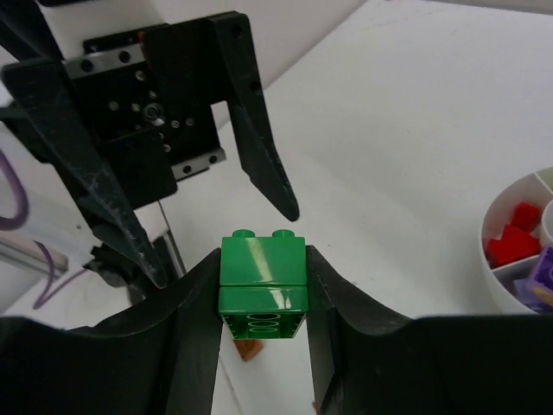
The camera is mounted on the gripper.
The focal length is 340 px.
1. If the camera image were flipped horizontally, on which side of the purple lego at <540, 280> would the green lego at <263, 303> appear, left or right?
Right
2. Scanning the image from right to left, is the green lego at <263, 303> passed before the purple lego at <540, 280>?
No
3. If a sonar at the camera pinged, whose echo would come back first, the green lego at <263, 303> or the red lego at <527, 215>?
The green lego
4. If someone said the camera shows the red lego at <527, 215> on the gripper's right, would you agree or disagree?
Agree
